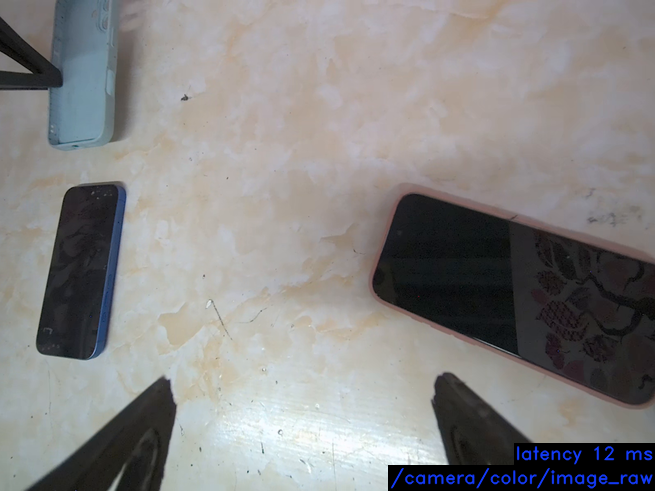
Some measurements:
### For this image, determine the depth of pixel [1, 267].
26.3 centimetres

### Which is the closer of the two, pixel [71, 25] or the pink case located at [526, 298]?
The pink case located at [526, 298]

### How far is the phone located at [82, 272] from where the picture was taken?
23.2 centimetres

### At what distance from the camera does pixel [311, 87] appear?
22.0 centimetres

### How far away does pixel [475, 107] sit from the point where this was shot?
19.5 centimetres

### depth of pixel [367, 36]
21.6 centimetres

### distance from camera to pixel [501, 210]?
18.5 centimetres

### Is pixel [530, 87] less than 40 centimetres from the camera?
Yep

